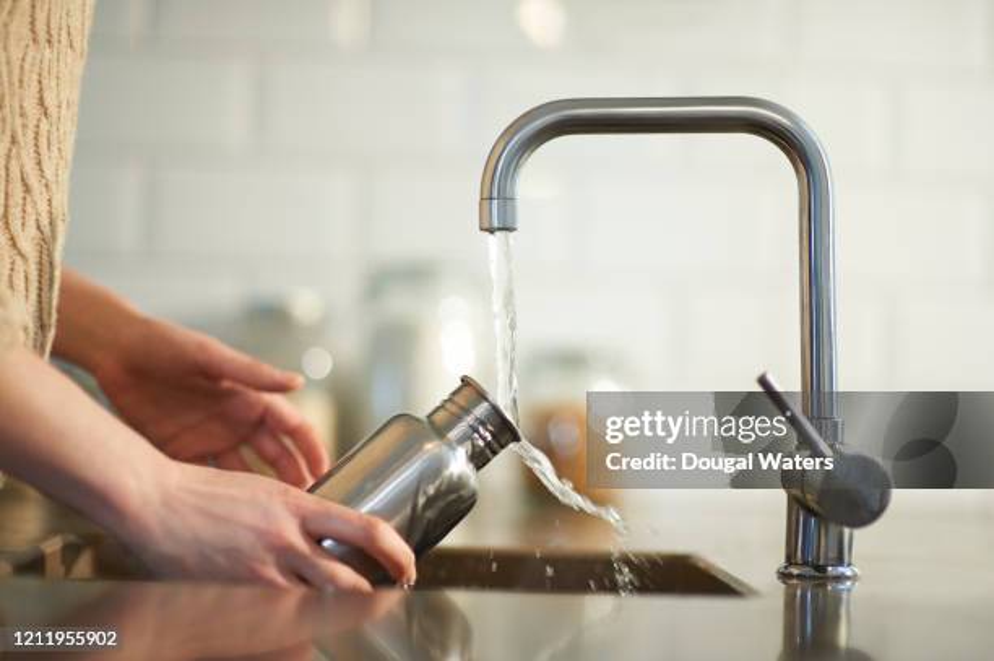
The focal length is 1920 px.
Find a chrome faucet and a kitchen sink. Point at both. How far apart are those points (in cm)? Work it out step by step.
Chrome faucet: pixel (817, 254), depth: about 121.1 cm
Kitchen sink: pixel (575, 570), depth: about 148.1 cm
Difference in the image plane: about 27.2 cm
Depth difference = 148.1 - 121.1 = 27.0 cm
Total distance = sqrt(difference in the image plane^2 + depth difference^2) = sqrt(27.2^2 + 27.0^2) = 38.3 cm
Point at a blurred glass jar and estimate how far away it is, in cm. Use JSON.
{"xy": [419, 338], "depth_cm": 201.1}
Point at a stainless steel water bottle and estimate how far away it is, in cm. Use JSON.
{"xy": [418, 471], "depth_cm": 119.4}
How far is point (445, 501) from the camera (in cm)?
120.5
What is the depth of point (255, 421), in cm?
150.5
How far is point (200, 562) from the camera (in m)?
1.114
